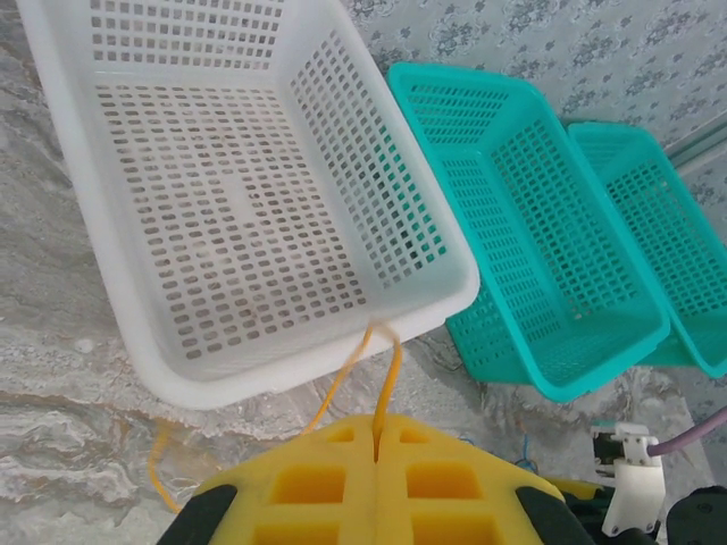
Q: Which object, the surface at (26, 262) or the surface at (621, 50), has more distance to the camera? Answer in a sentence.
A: Of the surface at (26, 262) and the surface at (621, 50), the camera is farther from the surface at (621, 50).
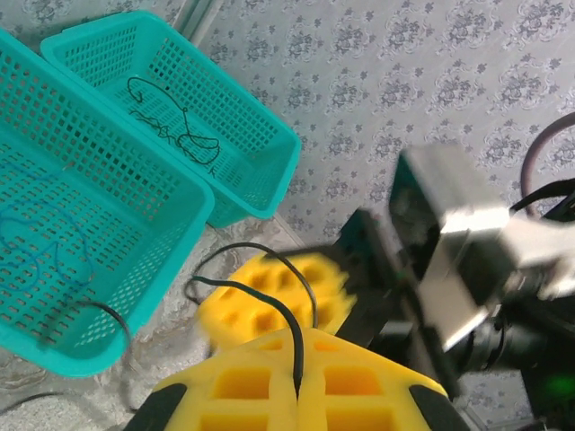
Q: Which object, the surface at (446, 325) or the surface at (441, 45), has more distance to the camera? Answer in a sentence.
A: Of the surface at (446, 325) and the surface at (441, 45), the camera is farther from the surface at (441, 45).
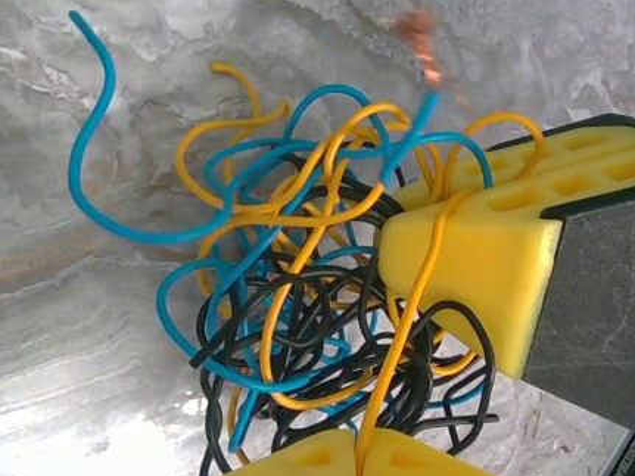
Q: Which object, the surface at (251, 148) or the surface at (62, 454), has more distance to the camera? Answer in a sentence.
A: Of the surface at (251, 148) and the surface at (62, 454), the camera is farther from the surface at (251, 148).
